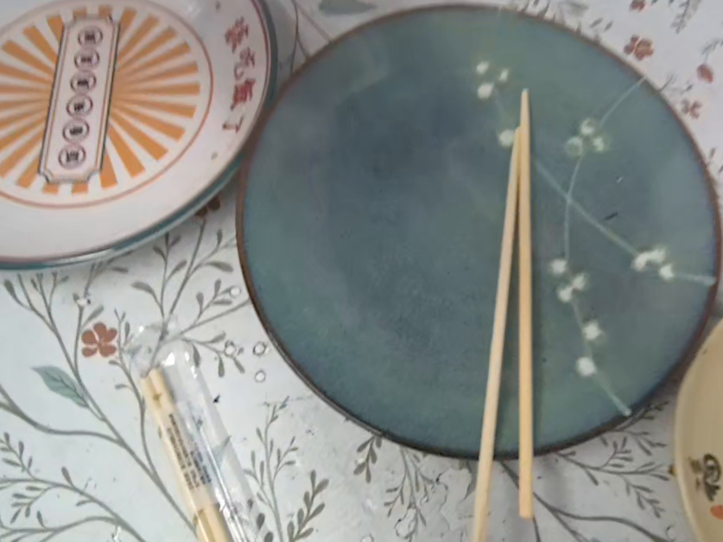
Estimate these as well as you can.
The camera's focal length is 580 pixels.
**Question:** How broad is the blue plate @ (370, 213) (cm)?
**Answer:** Somewhere near 21.0cm.

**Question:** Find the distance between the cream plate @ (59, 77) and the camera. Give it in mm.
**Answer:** Close to 297mm.

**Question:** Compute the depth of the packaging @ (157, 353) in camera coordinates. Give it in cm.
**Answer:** About 25.5cm.

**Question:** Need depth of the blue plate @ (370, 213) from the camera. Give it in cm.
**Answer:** Somewhere near 27.3cm.

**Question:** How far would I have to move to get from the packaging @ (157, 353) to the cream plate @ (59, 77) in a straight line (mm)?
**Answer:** Best guess: 154mm.

